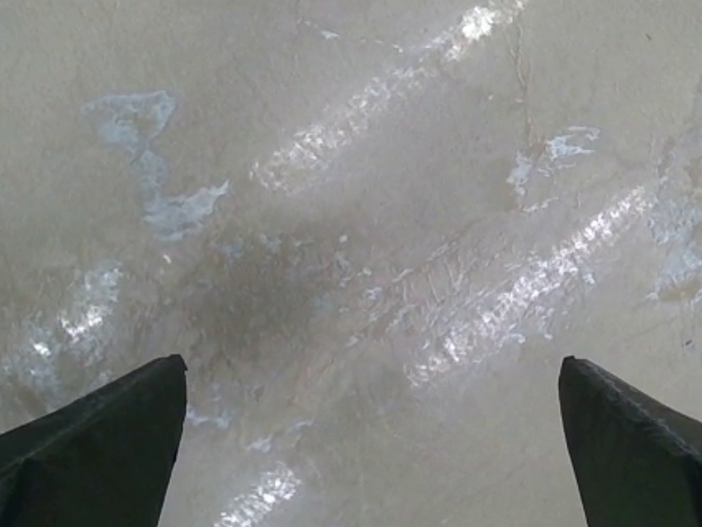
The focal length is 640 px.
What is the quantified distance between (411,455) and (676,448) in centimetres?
18.5

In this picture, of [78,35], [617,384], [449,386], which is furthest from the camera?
[449,386]

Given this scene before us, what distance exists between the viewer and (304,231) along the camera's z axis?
0.253 m

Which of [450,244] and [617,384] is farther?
[450,244]

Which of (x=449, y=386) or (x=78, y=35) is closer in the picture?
(x=78, y=35)

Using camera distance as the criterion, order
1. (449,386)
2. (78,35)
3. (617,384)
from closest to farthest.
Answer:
(617,384) < (78,35) < (449,386)

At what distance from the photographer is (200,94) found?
245 millimetres

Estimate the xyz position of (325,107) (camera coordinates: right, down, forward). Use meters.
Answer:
(-0.010, -0.060, 0.250)

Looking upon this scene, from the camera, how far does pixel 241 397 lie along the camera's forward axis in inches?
10.03

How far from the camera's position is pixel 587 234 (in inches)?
10.50

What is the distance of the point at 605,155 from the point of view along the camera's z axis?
0.870ft

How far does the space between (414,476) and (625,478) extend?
0.172 metres

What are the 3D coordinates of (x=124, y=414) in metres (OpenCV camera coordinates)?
(-0.041, 0.027, 0.119)

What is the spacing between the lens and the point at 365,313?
0.258 metres

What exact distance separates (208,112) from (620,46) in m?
0.171

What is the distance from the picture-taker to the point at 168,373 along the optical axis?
0.140m

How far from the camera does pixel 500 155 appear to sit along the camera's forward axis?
0.260m

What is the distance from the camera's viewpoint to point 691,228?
0.894 ft

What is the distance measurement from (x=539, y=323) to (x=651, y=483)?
0.179 meters

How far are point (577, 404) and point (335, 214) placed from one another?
0.141 metres

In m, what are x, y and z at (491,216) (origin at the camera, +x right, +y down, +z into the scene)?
(0.058, -0.019, 0.261)

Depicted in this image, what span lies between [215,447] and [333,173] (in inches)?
4.57

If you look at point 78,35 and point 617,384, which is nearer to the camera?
point 617,384
